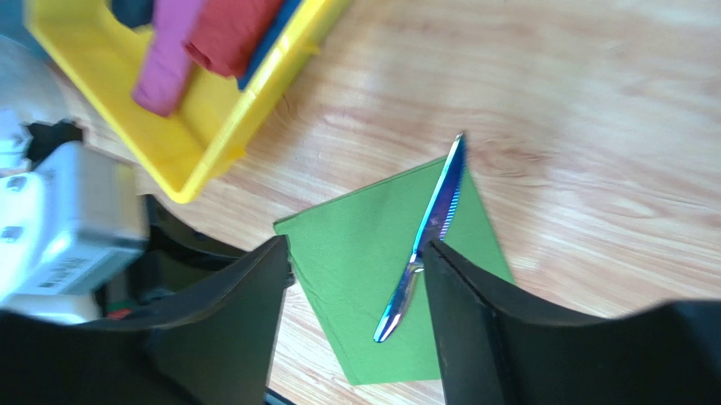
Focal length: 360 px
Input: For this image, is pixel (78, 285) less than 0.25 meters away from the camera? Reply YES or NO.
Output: YES
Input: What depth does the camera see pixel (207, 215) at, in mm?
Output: 416 millimeters, roughly.
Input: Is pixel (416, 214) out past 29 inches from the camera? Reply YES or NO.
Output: NO
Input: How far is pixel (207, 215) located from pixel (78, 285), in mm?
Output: Roughly 265 millimeters in a straight line.
